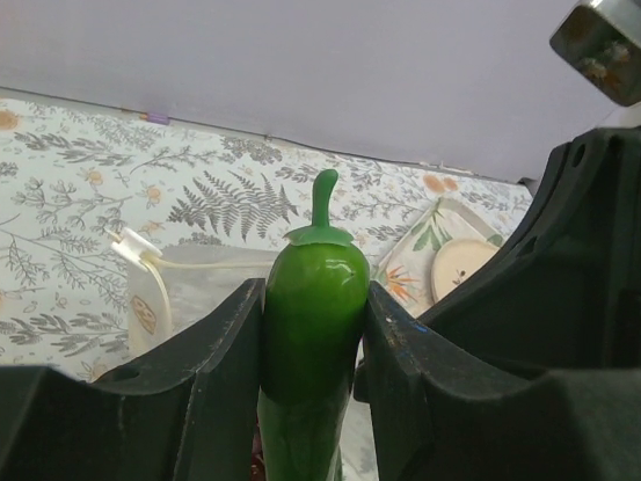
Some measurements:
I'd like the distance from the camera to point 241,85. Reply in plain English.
Point 241,85 has a depth from the camera of 55.9 cm.
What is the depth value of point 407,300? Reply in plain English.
Point 407,300 has a depth from the camera of 53.7 cm.
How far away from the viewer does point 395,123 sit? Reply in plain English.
Measured from the camera, point 395,123 is 67.7 cm away.
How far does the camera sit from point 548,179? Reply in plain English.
In camera coordinates, point 548,179 has a depth of 16.6 cm.
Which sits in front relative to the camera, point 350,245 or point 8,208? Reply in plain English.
Checking point 350,245 against point 8,208, the one with less depth is point 350,245.
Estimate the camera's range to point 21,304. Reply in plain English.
Point 21,304 has a depth from the camera of 35.2 cm.
